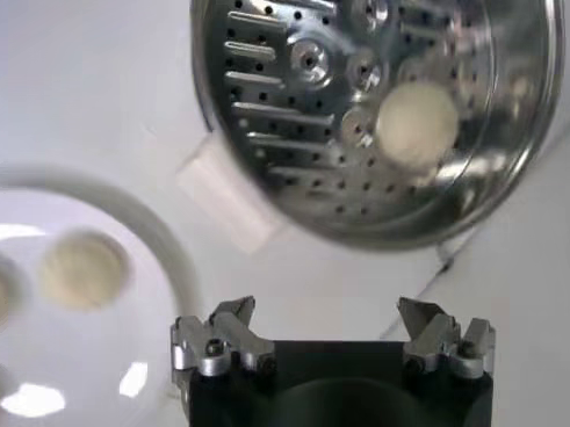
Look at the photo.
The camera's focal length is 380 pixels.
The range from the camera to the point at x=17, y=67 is 40.6 centimetres.
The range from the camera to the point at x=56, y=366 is 44.1 centimetres.
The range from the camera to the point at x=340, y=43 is 32.8 centimetres.
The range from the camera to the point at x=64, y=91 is 41.7 centimetres.
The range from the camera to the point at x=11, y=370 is 43.1 centimetres.
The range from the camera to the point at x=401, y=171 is 34.8 centimetres.
